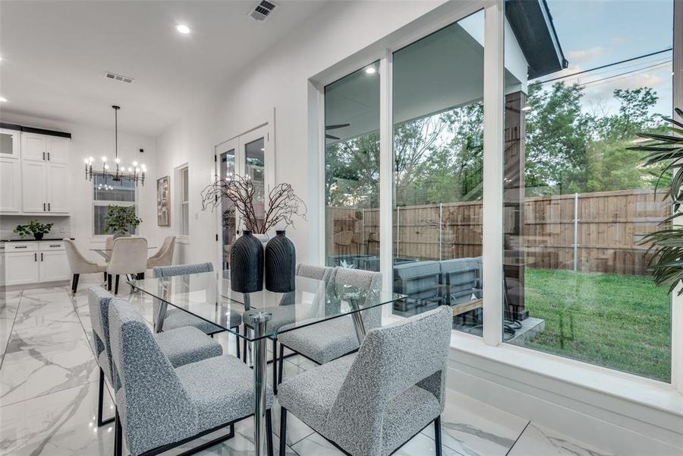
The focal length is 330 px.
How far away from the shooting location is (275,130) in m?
3.63

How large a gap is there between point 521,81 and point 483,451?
6.87 ft

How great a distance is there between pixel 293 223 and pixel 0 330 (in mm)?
3243

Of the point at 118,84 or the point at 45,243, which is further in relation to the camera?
the point at 45,243

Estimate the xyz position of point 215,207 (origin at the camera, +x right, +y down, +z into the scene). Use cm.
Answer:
(-186, -31, 485)

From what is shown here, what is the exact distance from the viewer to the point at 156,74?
4.26 metres

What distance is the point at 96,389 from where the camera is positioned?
2.19 meters

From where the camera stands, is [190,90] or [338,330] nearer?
[338,330]

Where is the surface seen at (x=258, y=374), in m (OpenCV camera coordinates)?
(-0.32, 0.56, 1.25)

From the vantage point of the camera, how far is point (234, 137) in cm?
439

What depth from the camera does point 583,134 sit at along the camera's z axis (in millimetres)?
1806

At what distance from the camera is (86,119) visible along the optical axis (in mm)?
6051

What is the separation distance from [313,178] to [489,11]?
1.91 metres

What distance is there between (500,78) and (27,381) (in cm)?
380

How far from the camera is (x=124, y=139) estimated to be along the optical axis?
682cm

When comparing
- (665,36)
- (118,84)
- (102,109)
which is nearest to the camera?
(665,36)

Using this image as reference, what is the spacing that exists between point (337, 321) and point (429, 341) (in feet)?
3.99

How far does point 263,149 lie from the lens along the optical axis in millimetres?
3902

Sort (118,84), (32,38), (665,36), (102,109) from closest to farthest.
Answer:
1. (665,36)
2. (32,38)
3. (118,84)
4. (102,109)

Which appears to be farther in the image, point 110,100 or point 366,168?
point 110,100

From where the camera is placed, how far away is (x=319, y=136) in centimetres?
329

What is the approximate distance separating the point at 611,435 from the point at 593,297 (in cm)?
65

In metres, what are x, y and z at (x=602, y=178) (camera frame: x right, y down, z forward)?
(1.38, -0.26, 1.72)
